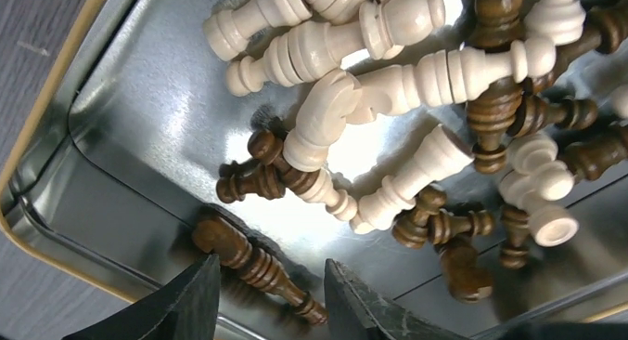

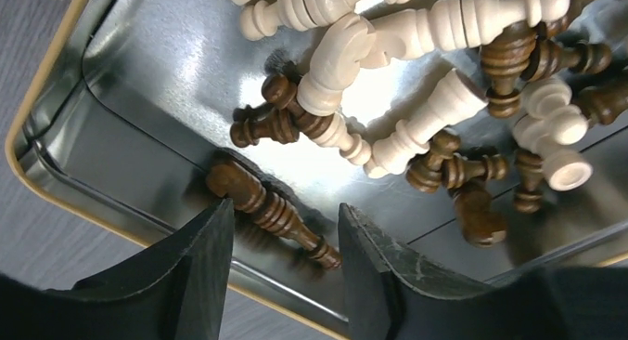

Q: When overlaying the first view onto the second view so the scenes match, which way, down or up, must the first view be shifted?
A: Up
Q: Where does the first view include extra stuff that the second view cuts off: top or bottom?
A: Top
